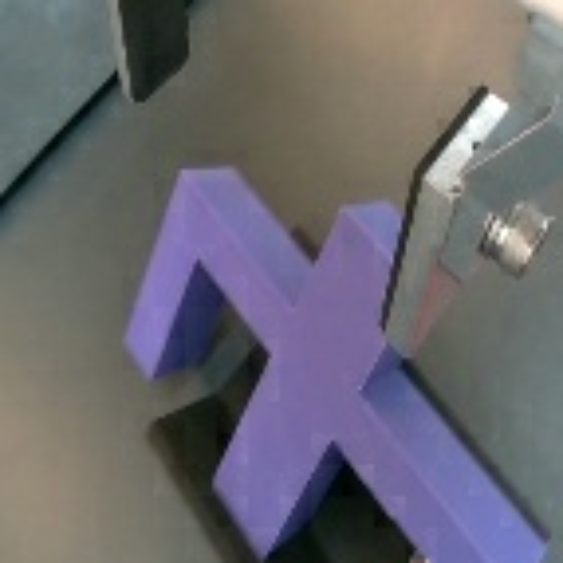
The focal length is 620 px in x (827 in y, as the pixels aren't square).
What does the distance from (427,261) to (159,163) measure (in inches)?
8.94

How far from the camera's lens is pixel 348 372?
19.6 cm

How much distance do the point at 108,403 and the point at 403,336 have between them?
0.616 ft

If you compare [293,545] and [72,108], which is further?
[72,108]

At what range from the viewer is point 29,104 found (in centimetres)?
31.9

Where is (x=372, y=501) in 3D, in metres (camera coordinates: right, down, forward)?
(0.036, 0.067, 0.250)

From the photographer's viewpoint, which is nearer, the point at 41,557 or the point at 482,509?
the point at 482,509

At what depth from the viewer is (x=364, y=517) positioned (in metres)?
0.249

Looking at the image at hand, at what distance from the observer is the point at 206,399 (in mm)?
267

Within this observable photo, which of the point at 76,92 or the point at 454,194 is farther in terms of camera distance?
the point at 76,92

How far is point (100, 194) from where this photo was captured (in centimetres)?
32.2

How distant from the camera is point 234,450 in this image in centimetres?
23.0

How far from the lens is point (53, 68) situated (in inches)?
12.63

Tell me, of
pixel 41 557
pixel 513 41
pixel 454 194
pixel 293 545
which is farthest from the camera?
pixel 513 41

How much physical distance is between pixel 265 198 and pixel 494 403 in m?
0.127

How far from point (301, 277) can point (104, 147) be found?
157mm

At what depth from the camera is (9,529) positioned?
277 millimetres

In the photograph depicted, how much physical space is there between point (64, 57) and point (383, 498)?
241mm

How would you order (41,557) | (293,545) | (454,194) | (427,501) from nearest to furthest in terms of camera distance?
1. (454,194)
2. (427,501)
3. (293,545)
4. (41,557)

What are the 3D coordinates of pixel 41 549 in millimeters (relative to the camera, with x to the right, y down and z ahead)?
(-110, 93, 272)

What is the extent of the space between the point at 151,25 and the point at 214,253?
8.3 cm

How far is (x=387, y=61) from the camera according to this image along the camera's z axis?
0.317m

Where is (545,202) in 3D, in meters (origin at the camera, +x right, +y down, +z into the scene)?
(0.117, -0.026, 0.283)
